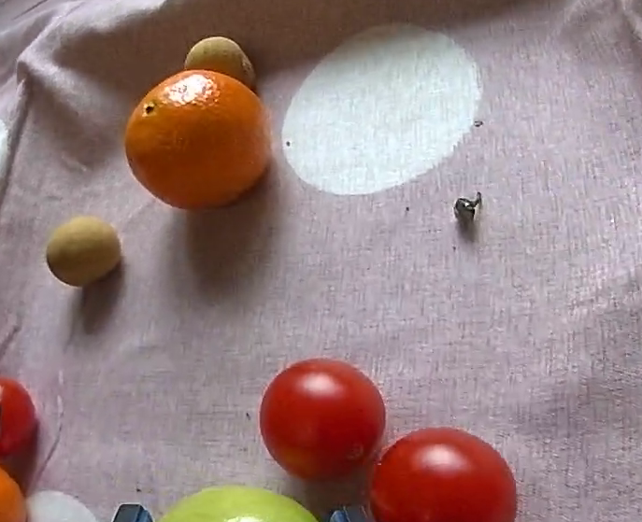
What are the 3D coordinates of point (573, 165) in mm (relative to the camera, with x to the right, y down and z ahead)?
(67, -27, 142)

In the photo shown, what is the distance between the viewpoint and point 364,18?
19.6 centimetres

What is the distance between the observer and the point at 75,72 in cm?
23.2

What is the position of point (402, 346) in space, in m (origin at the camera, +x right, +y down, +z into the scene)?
(0.020, 0.021, 0.142)

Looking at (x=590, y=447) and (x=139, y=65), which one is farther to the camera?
(x=139, y=65)

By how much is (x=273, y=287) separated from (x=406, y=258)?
4.0cm

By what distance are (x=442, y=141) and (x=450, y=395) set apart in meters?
0.075

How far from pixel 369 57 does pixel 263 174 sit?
0.057m

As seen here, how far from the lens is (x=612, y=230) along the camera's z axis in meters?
0.127

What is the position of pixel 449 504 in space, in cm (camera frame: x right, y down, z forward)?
(2.5, 4.4, 9.8)

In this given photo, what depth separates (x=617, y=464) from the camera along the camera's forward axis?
102 mm

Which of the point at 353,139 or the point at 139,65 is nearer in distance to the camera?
the point at 353,139

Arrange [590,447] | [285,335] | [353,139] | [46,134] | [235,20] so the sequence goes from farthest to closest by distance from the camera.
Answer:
[46,134] → [235,20] → [353,139] → [285,335] → [590,447]

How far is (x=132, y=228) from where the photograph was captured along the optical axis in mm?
205

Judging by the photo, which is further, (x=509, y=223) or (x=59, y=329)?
(x=59, y=329)

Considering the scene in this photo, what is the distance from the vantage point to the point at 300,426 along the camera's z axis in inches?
4.67

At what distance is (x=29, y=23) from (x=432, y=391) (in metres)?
0.314

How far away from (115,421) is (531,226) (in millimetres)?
135

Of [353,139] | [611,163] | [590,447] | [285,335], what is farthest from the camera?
[353,139]

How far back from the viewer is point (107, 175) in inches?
8.88

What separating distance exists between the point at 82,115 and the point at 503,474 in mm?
212

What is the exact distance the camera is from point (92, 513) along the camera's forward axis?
0.507ft

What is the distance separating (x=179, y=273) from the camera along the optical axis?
0.184 m
